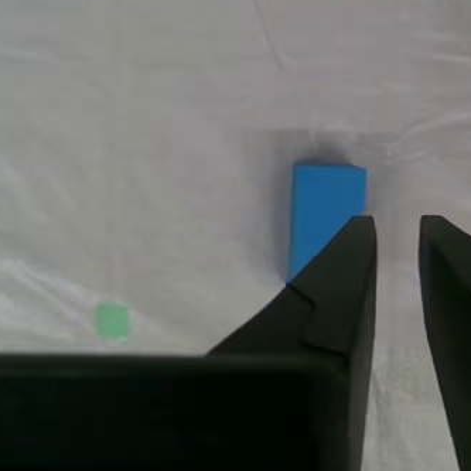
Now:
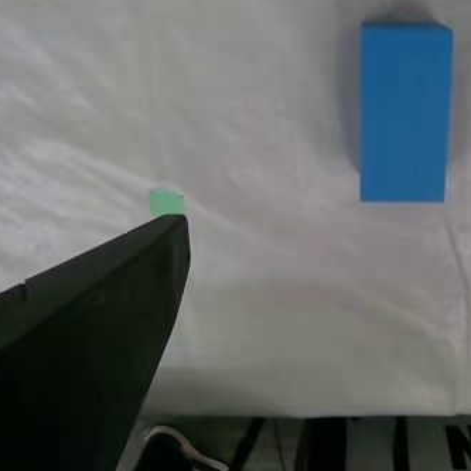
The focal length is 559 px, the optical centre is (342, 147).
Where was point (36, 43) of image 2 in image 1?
[11, 168]
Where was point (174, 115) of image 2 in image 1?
[129, 234]
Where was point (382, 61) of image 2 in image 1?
[313, 191]
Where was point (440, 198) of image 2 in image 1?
hidden
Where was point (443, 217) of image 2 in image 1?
hidden
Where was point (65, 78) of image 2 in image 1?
[33, 199]
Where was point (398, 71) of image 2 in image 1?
[325, 199]
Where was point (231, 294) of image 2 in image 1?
hidden
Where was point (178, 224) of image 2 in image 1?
on the gripper
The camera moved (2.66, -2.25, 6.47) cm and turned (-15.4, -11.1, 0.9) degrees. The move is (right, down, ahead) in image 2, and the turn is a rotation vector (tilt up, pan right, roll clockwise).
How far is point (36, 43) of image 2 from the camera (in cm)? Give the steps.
Match in image 1: (11, 168)
Lens distortion: small
Without the rotation = (11, 168) rotated by (15.4, 11.1, -0.9) degrees = (137, 24)
Shift in x = 137 - 36 = 101 px
Pixels from centre = 137 - 342 = -205 px
Depth = (focal length * move right - pixels from centre * move ahead) / shift = (559 * 2.66 - (-205) * 6.47) / 101 = (1486.94 - (-1326.35)) / 101 = 2813.29 / 101 = 27.9 cm
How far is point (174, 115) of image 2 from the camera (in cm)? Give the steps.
Match in image 1: (129, 234)
Lens distortion: small
Without the rotation = (129, 234) rotated by (15.4, 11.1, -0.9) degrees = (247, 84)
Shift in x = 247 - 174 = 73 px
Pixels from centre = 247 - 342 = -95 px
Depth = (focal length * move right - pixels from centre * move ahead) / shift = (559 * 2.66 - (-95) * 6.47) / 73 = (1486.94 - (-614.65)) / 73 = 2101.59 / 73 = 28.8 cm
